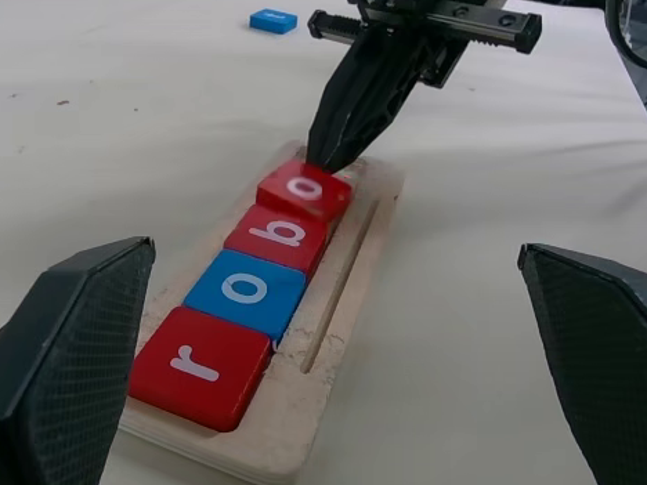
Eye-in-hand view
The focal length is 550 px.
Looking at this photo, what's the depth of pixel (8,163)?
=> I'd estimate 23.3 centimeters.
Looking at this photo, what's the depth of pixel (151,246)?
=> I'd estimate 10.1 centimeters.
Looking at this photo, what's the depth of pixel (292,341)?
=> I'd estimate 16.3 centimeters.
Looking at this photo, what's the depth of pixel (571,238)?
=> I'd estimate 25.3 centimeters.
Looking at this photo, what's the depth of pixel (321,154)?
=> I'd estimate 22.7 centimeters.
